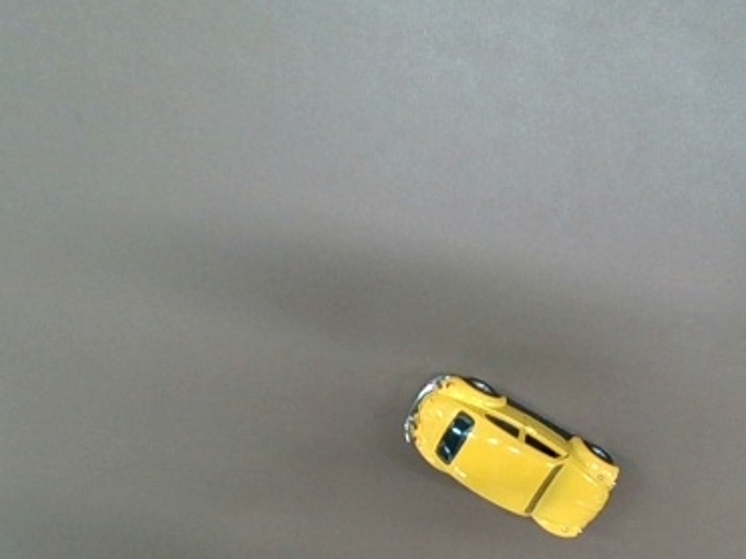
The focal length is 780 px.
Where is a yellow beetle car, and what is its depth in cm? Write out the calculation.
Pixel: (503, 449)
Edges: (414, 400), (602, 506)
Apparent span = √((602 - 414)² + (506 - 400)²) = 216 px
Actual span ≈ 10.6 cm
Distance from the camera = focal length · actual span / apparent span = 780 · 10.6 / 216 = 38.3 cm
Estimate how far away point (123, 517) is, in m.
0.41
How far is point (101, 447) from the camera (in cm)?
40.4
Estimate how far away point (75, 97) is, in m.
0.36
